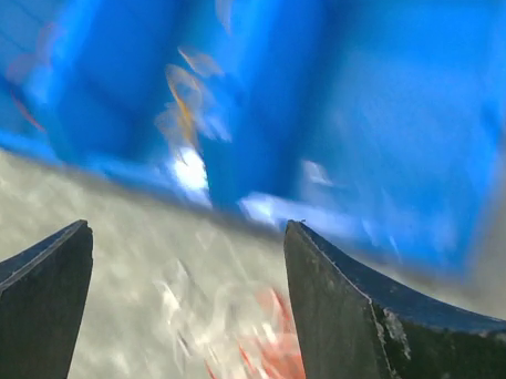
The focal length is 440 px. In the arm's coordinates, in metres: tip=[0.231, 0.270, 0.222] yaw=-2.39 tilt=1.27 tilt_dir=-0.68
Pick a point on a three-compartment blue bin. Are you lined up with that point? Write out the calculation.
Three-compartment blue bin: at (355, 114)
Spot straight below the gripper: (312, 290)
Offset right in the picture ~ 0.048 m
Offset up in the picture ~ 0.133 m
Picture right, in the arm's axes = (cos(yaw), sin(yaw)) = (cos(-2.39), sin(-2.39)) = (-0.731, -0.683)
Picture up, in the arm's axes = (-sin(yaw), cos(yaw)) = (0.683, -0.731)
Move = offset right * picture right + offset up * picture up = 0.048 * (-0.731, -0.683) + 0.133 * (0.683, -0.731) = (0.056, -0.130) m
Goal = tip + move = (0.231, 0.270) + (0.056, -0.130) = (0.287, 0.140) m
Length of the move = sqrt(0.056**2 + (-0.130)**2) = 0.142 m
Lined up (within 0.02 m)? 0.142 >= 0.02, so no
